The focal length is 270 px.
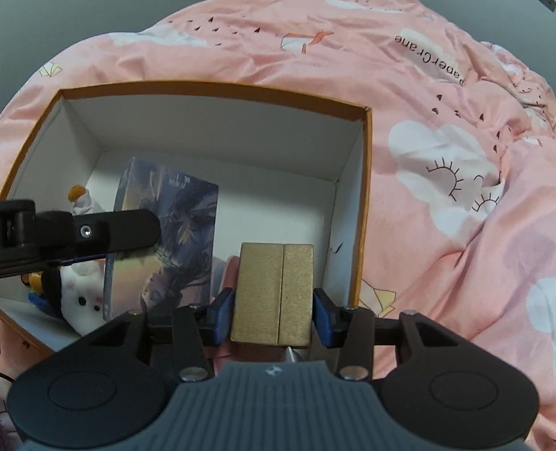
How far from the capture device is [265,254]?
0.142m

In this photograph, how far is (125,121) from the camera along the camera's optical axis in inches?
9.12

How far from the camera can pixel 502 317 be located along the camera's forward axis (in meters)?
0.170

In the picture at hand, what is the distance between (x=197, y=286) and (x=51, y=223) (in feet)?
0.276

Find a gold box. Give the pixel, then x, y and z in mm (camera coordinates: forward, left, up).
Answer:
(274,294), at (127, 2, -33)

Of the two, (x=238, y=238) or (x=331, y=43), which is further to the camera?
(x=331, y=43)

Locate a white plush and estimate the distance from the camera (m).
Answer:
[82, 297], 0.166 m

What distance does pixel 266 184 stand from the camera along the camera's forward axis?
276mm

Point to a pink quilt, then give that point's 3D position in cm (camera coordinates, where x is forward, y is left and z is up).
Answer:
[442, 203], at (28.0, -19.4, 2.6)

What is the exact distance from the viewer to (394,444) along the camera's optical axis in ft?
0.107

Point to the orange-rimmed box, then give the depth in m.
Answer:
(212, 91), 0.186 m

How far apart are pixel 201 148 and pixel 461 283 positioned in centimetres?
29.7

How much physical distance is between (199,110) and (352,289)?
7.14 inches

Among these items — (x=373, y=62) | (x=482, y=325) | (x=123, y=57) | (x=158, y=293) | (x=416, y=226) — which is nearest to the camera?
(x=158, y=293)

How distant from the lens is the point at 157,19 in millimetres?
1055

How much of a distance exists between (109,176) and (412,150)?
1.174 feet

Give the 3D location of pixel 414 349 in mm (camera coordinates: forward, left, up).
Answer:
(62, -37, -34)

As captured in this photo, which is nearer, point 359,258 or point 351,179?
point 359,258

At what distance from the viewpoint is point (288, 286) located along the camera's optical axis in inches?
5.05

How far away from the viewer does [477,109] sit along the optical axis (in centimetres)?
35.9

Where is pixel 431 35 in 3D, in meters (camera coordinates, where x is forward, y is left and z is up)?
(0.425, -0.341, 0.425)
